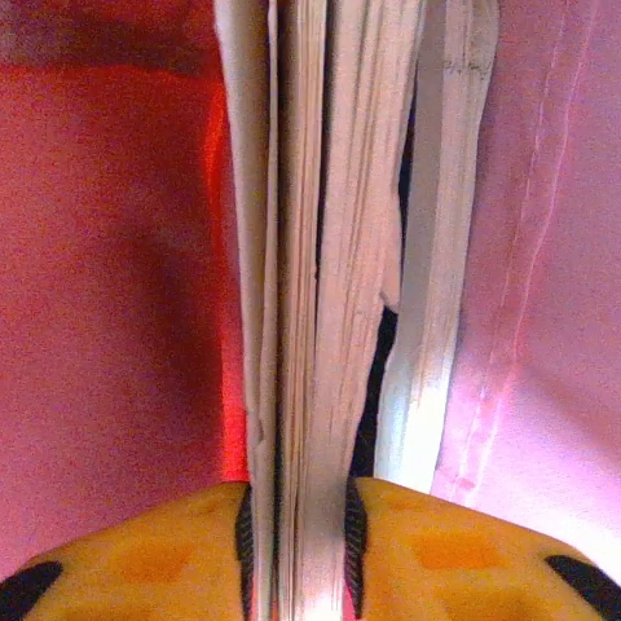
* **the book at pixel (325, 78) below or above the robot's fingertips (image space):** Above
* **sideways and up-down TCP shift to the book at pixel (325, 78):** Right: 0.3 centimetres, up: 7.1 centimetres
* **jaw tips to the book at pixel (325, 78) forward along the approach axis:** 0.7 centimetres
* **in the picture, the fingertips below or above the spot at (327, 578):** Above
